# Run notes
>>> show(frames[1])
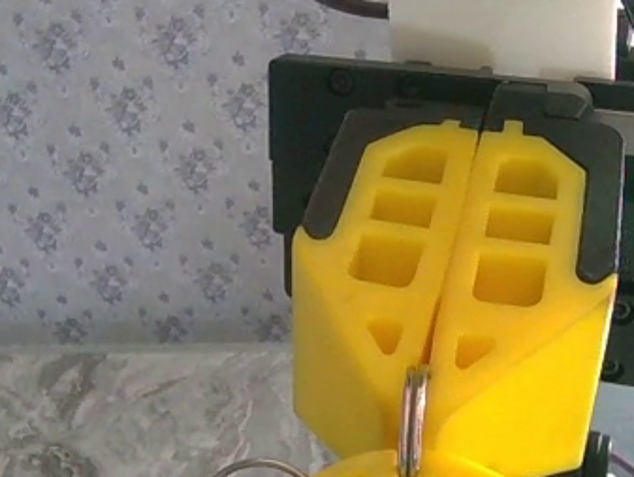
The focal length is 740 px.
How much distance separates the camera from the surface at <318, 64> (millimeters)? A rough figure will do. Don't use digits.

one hundred fifty-nine millimetres

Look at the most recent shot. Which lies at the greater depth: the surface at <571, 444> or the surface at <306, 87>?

the surface at <306, 87>

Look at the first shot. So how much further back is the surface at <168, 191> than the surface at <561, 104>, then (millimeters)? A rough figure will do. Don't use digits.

six hundred forty-one millimetres

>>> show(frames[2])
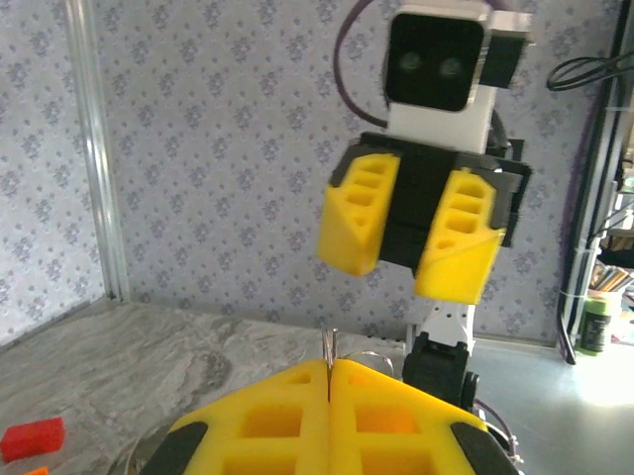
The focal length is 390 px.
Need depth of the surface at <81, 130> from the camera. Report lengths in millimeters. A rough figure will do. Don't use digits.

eight hundred sixty-nine millimetres

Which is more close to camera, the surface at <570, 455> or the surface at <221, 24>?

the surface at <570, 455>

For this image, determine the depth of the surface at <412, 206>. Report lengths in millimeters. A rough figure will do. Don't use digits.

two hundred seven millimetres

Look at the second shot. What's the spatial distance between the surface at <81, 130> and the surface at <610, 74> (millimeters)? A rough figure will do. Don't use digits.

nine hundred eighty-six millimetres

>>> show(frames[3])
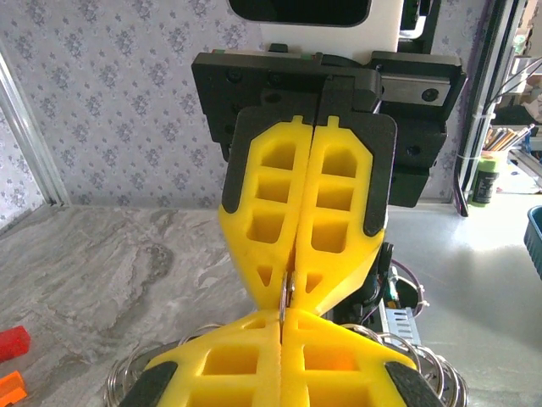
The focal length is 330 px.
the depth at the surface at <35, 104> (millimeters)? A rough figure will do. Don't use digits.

seven hundred eighty-three millimetres

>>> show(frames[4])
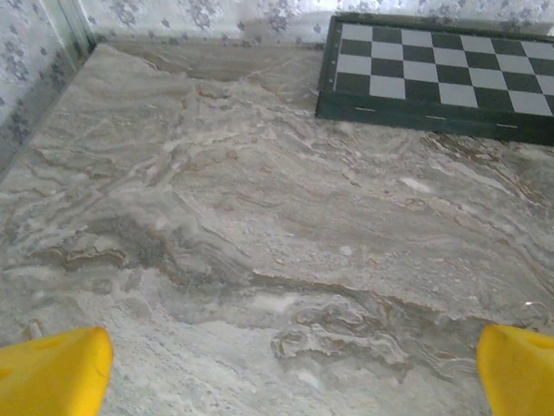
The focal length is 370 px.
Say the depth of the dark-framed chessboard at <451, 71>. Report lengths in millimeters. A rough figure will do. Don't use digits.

four hundred thirty-six millimetres

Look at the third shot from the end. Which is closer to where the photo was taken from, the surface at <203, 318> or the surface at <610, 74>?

the surface at <610, 74>

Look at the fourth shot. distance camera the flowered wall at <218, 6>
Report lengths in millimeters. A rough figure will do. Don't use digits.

five hundred thirty-seven millimetres

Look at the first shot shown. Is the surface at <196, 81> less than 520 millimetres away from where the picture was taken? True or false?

false

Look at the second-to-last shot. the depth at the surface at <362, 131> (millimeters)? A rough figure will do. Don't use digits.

one hundred seven millimetres

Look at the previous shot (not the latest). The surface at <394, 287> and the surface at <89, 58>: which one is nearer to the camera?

the surface at <394, 287>

